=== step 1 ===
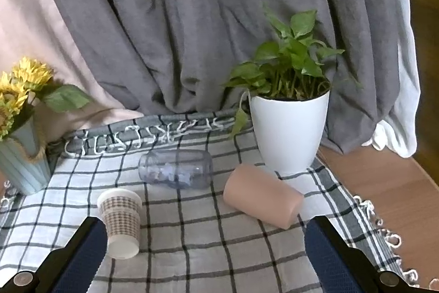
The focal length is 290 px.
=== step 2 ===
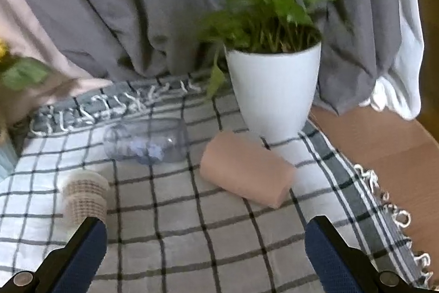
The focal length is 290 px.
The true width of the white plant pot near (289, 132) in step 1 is 121 millimetres.
